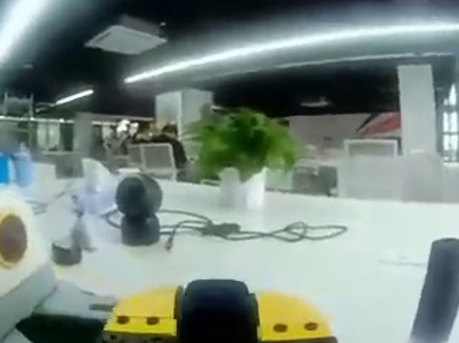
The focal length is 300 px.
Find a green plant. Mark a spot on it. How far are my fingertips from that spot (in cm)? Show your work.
Where the fingertips would meet: pixel (253, 271), depth: about 12.8 cm
Green plant: pixel (240, 139), depth: about 85.2 cm
Ahead = object depth - fingertip depth = 85.2 - 12.8 = 72.4 cm
Right of the fingertips: about 2.2 cm
Down from the fingertips: about -8.4 cm
Total distance = sqrt(ahead^2 + right^2 + down^2) = sqrt(72.4^2 + 2.2^2 + (-8.4)^2) = 72.9 cm
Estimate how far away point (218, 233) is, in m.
0.627
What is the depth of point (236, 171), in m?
0.892
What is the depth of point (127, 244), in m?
0.538
